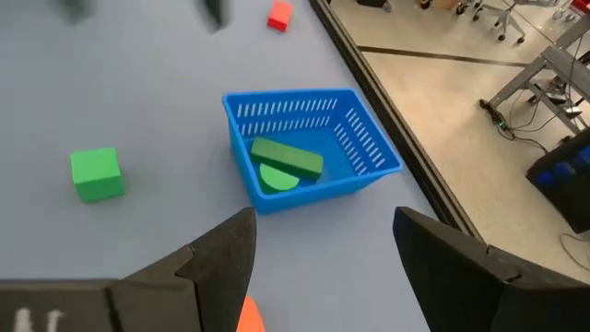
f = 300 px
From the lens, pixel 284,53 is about 42.6 cm away.
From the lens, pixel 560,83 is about 225.6 cm away.
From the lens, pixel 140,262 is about 21.8 cm away.
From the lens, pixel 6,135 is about 24.0 cm away.
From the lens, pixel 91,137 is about 26.2 cm away.
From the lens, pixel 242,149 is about 23.5 cm away.
